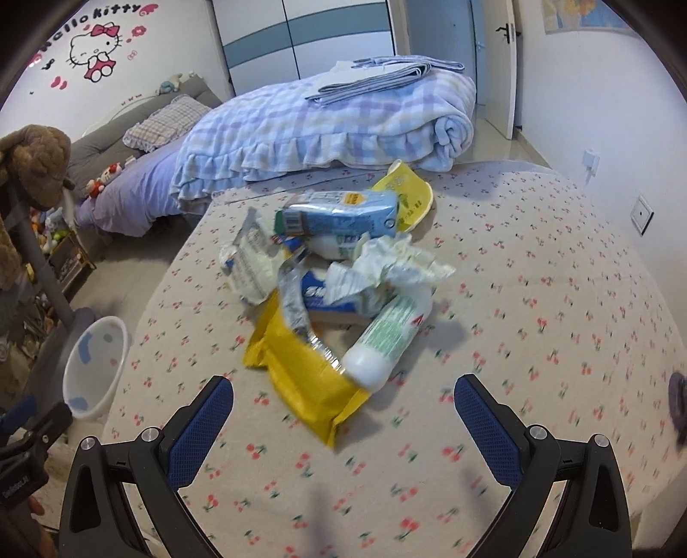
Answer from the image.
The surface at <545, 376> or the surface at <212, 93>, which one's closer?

surface at <545, 376>

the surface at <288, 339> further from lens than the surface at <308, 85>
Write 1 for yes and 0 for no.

0

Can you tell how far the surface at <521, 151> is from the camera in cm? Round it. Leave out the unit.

133

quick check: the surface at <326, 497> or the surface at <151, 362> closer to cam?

surface at <326, 497>

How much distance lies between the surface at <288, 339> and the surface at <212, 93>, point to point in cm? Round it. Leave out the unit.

262

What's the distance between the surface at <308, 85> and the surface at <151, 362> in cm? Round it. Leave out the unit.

55

